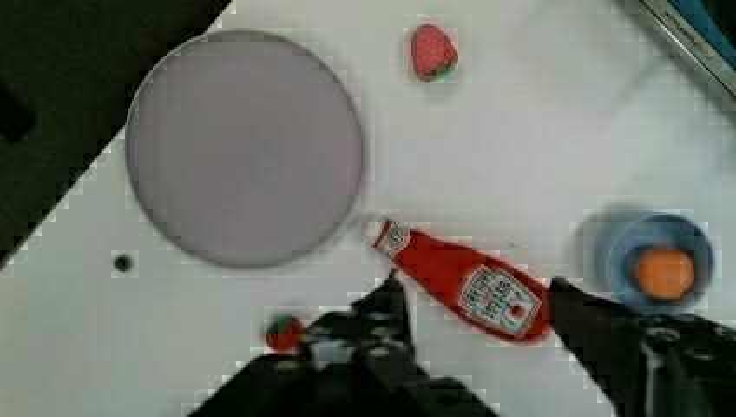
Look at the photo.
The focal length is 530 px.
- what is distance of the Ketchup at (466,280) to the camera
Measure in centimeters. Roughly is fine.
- Approximately 55cm.
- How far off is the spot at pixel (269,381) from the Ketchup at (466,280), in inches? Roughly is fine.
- Approximately 19in.
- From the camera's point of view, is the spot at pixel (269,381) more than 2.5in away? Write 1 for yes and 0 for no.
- 1
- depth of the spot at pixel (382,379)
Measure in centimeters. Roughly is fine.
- Approximately 10cm.
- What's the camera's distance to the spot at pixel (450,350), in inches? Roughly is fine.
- Approximately 24in.
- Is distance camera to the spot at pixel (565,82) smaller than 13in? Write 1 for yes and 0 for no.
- 0
